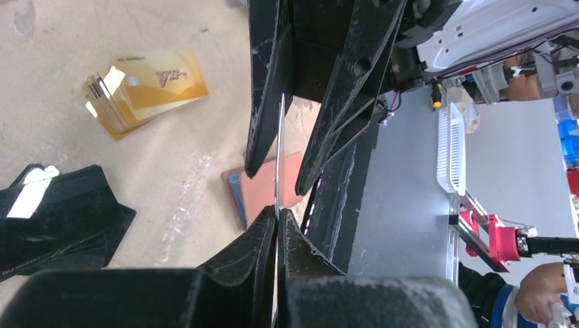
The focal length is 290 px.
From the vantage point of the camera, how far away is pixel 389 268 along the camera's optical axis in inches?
22.33

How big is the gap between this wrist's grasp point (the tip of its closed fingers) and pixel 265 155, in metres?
0.05

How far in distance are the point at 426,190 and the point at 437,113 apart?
0.28m

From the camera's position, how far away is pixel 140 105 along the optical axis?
27.6 centimetres

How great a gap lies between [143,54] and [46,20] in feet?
0.27

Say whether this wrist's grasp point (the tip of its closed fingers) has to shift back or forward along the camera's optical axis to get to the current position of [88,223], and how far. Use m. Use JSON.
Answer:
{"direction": "forward", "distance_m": 0.084}

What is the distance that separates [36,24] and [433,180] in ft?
2.67

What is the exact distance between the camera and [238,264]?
7.8 cm

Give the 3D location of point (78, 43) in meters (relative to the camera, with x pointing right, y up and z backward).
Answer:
(-0.204, 0.116, -0.274)

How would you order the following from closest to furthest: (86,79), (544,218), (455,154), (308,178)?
(308,178) → (86,79) → (455,154) → (544,218)

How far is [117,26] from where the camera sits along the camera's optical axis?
301mm

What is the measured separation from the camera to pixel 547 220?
204.0 centimetres

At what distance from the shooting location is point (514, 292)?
0.90 metres

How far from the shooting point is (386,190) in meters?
0.61

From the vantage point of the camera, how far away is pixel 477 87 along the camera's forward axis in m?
1.36

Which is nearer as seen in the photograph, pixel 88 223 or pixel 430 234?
pixel 88 223

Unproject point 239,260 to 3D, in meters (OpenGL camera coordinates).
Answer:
(-0.015, -0.026, -0.081)

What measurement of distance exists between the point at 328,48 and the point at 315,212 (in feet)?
1.03

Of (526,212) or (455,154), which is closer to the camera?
(455,154)

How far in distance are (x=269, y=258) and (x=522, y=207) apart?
2.59 m

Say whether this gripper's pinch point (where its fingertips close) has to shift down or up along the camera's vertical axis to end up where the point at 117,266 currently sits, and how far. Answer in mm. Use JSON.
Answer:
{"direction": "down", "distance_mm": 68}

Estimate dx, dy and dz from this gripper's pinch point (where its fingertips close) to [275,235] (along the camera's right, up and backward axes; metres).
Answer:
(0.000, -0.004, 0.028)

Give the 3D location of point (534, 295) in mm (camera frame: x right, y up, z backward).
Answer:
(688, -369, -831)

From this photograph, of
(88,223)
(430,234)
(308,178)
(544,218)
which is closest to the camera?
(308,178)

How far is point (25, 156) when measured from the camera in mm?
236

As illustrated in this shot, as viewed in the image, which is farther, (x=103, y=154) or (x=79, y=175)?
(x=103, y=154)

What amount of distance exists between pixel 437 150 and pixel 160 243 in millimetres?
779
